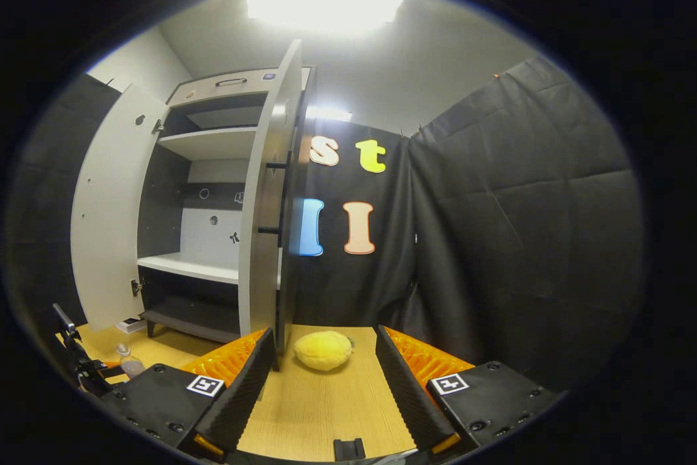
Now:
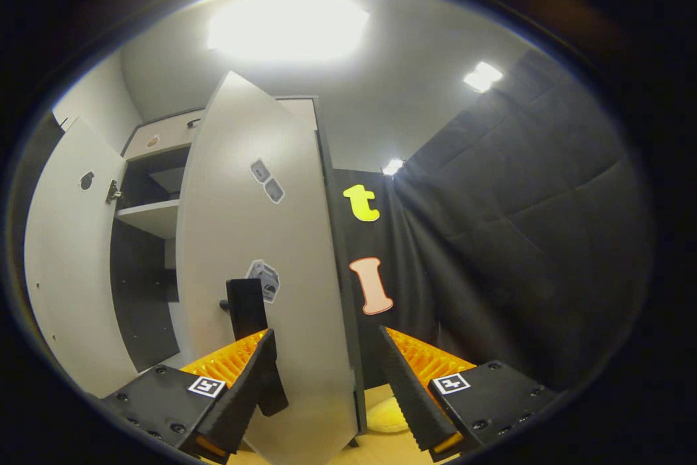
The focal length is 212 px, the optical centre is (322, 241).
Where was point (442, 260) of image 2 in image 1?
[430, 221]
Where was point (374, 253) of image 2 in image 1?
[369, 200]
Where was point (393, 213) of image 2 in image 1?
[400, 169]
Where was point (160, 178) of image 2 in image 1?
[194, 118]
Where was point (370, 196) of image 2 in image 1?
[381, 151]
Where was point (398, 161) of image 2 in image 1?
[417, 126]
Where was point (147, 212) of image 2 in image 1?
[180, 139]
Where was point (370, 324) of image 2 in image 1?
[347, 262]
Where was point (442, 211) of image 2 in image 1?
[440, 175]
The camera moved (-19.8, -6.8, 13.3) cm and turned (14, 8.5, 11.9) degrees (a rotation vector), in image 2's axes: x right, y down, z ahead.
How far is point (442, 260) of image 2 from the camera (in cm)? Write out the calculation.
Same point in image 1: (430, 221)
Lens distortion: too large to triangulate
Depth by eye ≈ 90.6 cm
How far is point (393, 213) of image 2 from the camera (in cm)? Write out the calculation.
Same point in image 1: (400, 169)
Lens distortion: too large to triangulate
Depth by eye ≈ 113.3 cm
